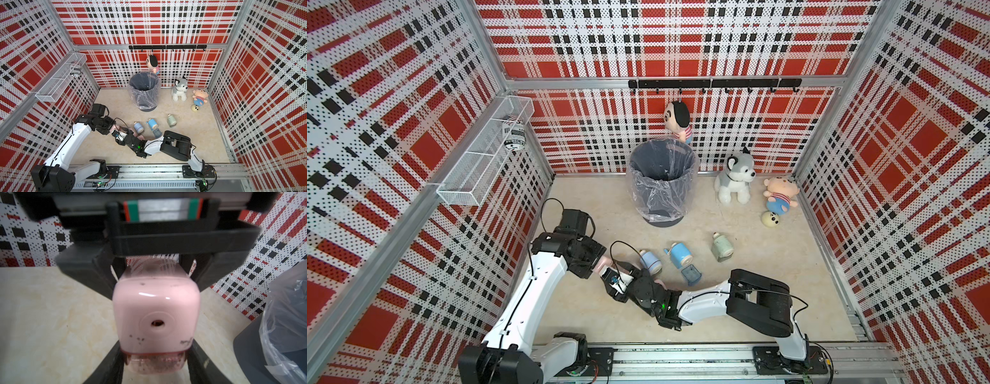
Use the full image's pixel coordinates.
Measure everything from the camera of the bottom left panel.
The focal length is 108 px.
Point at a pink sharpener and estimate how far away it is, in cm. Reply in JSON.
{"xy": [156, 308], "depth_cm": 5.8}
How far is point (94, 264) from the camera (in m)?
0.055
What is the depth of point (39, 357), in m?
0.166
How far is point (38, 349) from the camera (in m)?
0.172
